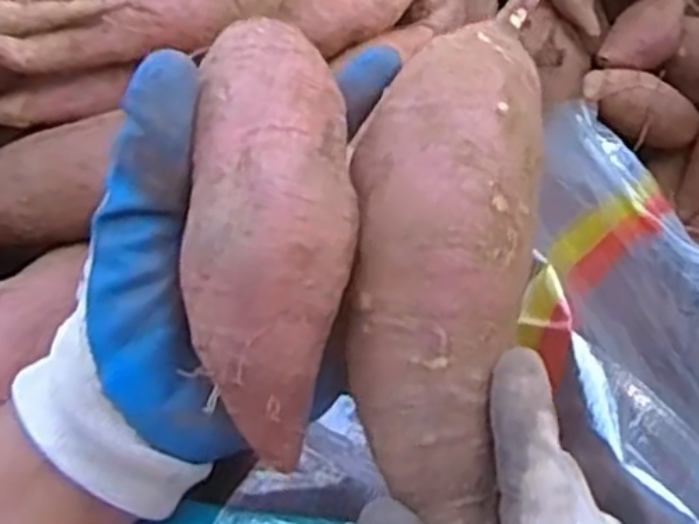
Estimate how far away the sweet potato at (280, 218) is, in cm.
28.9
